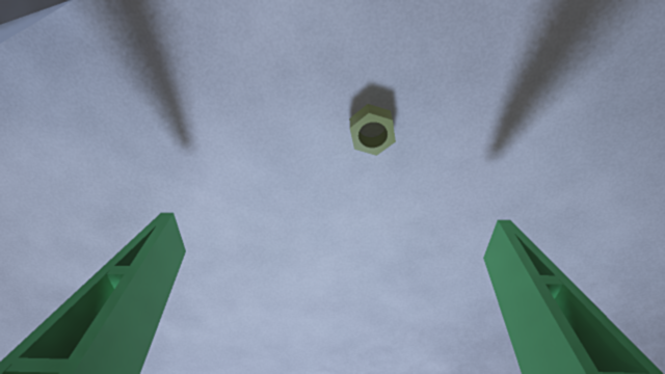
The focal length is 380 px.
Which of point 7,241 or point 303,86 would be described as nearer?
point 303,86

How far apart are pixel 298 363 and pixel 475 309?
0.10m

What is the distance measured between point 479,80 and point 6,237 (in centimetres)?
18.7

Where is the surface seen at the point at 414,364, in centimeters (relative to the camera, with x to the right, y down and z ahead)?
(4.4, 9.5, 20.3)

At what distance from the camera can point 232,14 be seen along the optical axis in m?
0.10

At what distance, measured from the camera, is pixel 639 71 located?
0.353 feet

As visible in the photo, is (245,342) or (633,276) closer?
(633,276)

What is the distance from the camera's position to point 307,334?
0.19 meters

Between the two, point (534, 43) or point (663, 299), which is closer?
point (534, 43)

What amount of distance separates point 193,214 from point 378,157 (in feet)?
0.24

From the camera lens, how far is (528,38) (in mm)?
103

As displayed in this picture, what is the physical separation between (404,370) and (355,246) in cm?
9.9

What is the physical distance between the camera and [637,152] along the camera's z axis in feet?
0.40

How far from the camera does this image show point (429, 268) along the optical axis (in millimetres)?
158

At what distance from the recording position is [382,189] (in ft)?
0.44

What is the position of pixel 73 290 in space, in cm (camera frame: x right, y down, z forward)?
(-11.8, 4.7, 17.3)

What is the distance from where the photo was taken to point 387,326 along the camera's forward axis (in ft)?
0.60

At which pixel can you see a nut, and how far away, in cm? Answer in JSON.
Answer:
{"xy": [372, 141], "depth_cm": 12.0}
